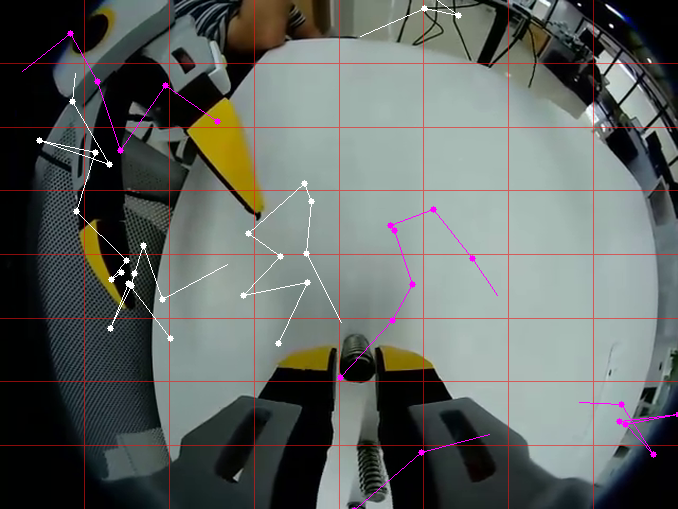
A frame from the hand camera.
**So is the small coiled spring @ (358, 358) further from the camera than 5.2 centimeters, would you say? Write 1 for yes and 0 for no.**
1

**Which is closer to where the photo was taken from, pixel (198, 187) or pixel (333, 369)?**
Pixel (333, 369).

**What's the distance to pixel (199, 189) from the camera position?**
17.2 centimeters.

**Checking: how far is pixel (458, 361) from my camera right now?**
13.4 centimeters.

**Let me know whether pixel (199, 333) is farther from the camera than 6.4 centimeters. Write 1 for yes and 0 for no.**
1

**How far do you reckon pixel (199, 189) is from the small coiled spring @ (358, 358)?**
19.6 centimeters.

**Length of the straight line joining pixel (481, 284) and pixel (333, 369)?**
12.6 centimeters.

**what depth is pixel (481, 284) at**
14.7 centimeters.

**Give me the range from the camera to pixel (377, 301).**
14.6 centimeters.

